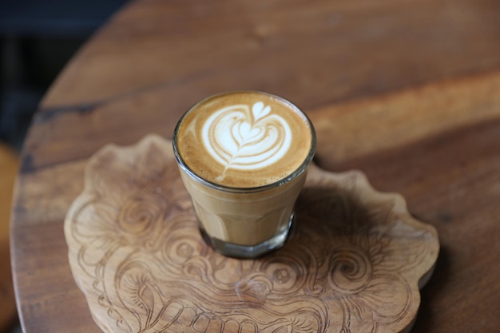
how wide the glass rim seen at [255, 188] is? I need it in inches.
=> 3in.
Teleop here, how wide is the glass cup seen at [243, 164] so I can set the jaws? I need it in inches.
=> 3in.
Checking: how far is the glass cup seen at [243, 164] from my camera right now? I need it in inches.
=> 20in.
